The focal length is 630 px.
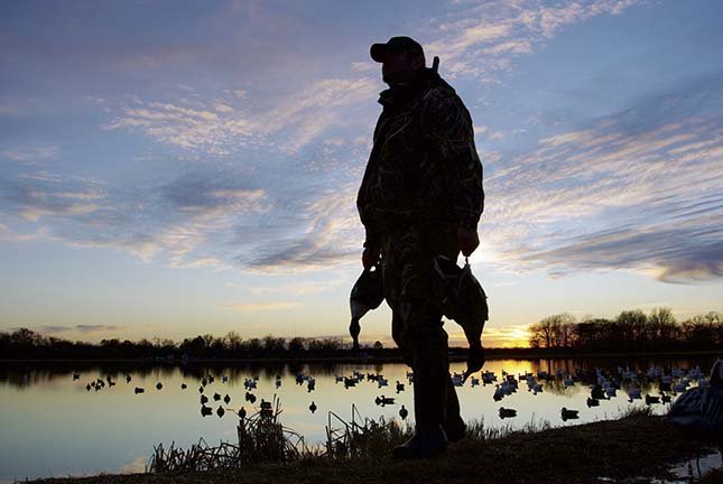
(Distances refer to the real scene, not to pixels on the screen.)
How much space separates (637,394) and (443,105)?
808 inches

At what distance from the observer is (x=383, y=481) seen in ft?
13.1

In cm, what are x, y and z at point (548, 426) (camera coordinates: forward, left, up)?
(857, -255, -251)

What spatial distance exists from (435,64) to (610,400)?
889 inches

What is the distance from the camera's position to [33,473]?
50.4 ft

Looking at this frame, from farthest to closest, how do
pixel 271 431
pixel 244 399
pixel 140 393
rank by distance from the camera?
pixel 140 393 > pixel 244 399 > pixel 271 431

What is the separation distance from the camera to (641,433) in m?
6.04

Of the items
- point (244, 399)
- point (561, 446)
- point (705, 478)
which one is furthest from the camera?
point (244, 399)

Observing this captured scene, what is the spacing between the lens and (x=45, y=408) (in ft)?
101

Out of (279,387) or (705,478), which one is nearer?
(705,478)

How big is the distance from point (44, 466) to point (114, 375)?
53.8 meters

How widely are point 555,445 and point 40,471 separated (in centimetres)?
1492

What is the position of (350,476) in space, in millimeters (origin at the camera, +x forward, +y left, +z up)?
(4141, 74, -1545)

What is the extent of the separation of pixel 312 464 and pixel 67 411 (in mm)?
29157

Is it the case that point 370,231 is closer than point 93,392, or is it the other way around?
point 370,231

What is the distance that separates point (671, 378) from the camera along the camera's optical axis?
30.3m

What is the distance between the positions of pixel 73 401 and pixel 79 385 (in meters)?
15.5

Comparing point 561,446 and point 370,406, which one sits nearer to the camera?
point 561,446

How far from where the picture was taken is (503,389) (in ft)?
91.5

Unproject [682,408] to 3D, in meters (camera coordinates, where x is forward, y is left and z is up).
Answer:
(5.29, -2.69, -1.40)

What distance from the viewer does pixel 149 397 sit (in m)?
37.5

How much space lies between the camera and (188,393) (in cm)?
3925

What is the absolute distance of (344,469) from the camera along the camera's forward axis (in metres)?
4.34
